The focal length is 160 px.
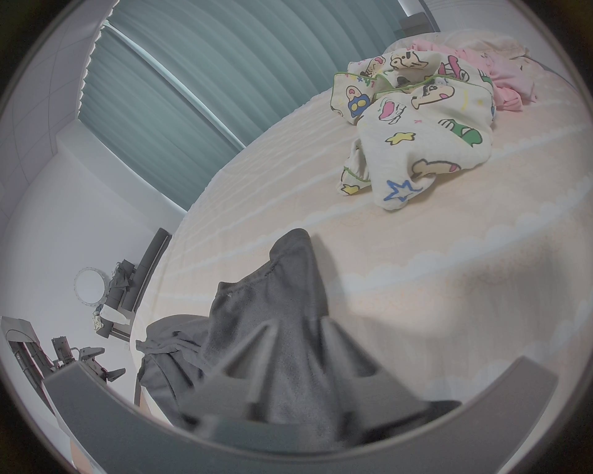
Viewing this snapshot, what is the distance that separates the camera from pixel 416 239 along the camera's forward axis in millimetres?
97

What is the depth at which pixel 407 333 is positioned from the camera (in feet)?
0.24

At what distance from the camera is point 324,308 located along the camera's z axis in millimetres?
119

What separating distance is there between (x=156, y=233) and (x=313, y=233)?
8.355ft

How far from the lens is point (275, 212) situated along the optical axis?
0.758ft

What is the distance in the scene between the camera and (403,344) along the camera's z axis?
0.07 meters

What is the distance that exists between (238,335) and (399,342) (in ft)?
0.48

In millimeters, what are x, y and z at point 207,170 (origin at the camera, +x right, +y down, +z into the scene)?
(-1065, -795, 1695)

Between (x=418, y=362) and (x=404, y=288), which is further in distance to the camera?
(x=404, y=288)

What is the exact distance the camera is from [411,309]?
0.08m

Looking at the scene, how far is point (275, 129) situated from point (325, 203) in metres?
0.78

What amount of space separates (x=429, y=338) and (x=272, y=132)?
2.961 feet

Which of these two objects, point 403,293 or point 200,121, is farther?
point 200,121

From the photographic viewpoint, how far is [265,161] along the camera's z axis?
446 millimetres

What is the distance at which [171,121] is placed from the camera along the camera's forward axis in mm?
1160

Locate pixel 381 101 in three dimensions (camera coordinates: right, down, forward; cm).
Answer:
(10.3, -16.3, 14.2)

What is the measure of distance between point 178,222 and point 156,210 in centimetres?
37.0

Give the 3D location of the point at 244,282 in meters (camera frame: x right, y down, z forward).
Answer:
(-0.060, 0.053, 0.178)

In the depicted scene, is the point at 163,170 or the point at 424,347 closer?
the point at 424,347

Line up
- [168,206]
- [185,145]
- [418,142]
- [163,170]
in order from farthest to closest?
1. [168,206]
2. [163,170]
3. [185,145]
4. [418,142]

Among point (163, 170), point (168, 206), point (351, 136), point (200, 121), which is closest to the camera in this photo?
point (351, 136)

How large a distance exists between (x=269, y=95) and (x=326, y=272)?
156.2 centimetres

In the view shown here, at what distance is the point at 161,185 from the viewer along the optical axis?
180.1 cm
